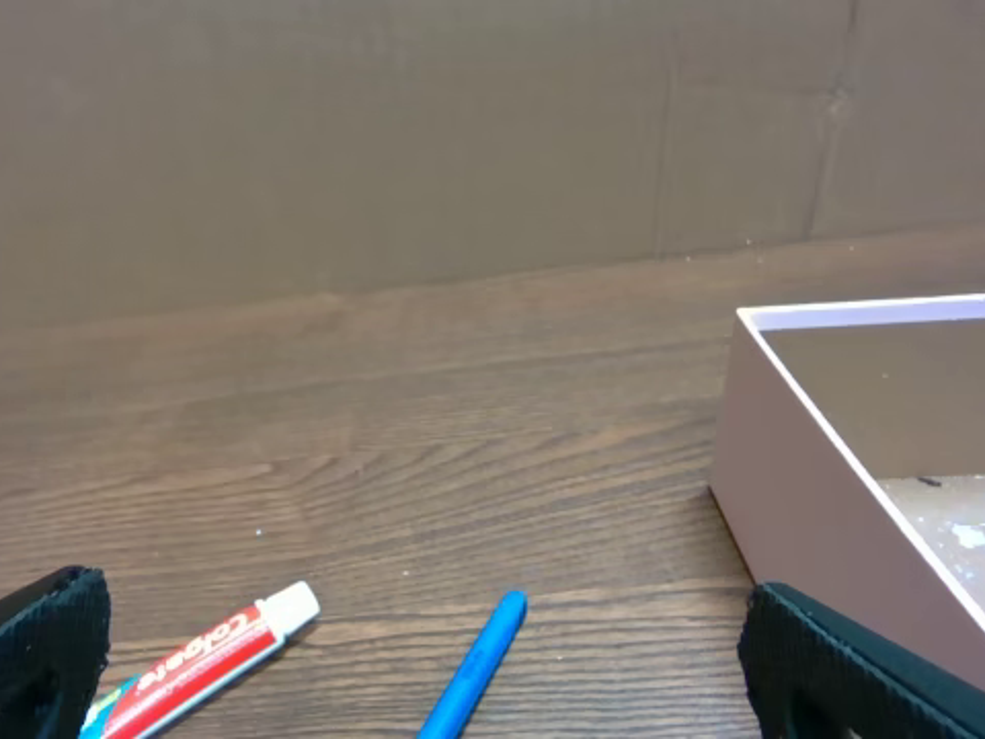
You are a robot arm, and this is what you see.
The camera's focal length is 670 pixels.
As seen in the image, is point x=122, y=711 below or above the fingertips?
below
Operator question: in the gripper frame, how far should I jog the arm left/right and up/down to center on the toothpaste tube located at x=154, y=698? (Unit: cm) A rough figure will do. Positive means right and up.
-10, -16
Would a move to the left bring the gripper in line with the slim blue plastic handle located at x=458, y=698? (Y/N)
N
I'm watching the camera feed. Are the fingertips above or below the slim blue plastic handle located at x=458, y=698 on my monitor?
above
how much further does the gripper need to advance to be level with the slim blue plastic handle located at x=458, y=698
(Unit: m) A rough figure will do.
0.10
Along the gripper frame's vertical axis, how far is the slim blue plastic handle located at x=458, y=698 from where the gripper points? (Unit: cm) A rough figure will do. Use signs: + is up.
-15
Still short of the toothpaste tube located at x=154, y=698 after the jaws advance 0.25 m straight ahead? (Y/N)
N
